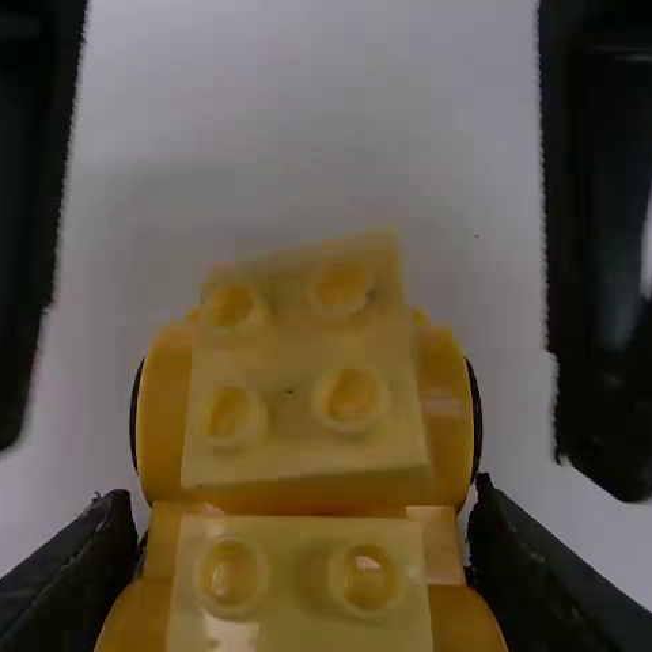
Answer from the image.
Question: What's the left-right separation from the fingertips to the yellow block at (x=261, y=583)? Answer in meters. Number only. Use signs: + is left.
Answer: 0.004

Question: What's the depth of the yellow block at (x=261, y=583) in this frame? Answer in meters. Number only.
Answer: 0.062

